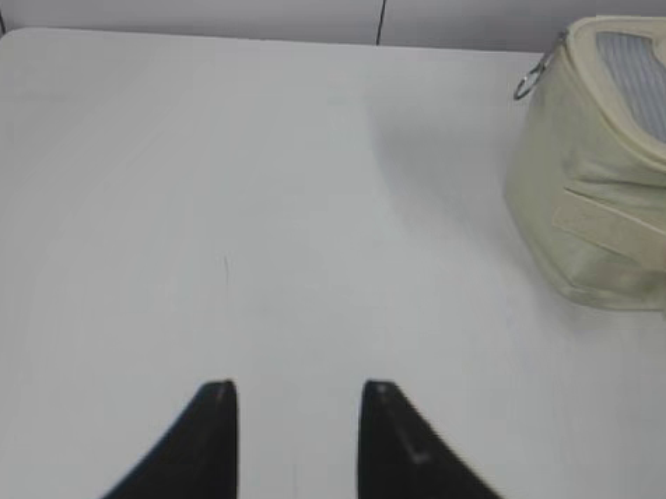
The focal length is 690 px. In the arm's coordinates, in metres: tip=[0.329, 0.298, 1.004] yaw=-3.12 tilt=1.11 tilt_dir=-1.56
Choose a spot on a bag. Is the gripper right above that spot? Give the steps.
Bag: at (619, 207)
Where the gripper would land: below the image
Offset right in the image ≈ 0.211 m
Offset up in the image ≈ 0.256 m
Image right, in the arm's axes = (cos(yaw), sin(yaw)) = (cos(-3.12), sin(-3.12)) = (-1.000, -0.022)
Image up, in the arm's axes = (-sin(yaw), cos(yaw)) = (0.022, -1.000)
Move = offset right × image right + offset up × image up = 0.211 × (-1.000, -0.022) + 0.256 × (0.022, -1.000) = (-0.205, -0.261) m
New position = tip + move = (0.329, 0.298) + (-0.205, -0.261) = (0.124, 0.037) m
Length of the move = √((-0.205)² + (-0.261)²) = 0.332 m
Lined up (within 0.02 m)? 0.332 ≥ 0.02, so no
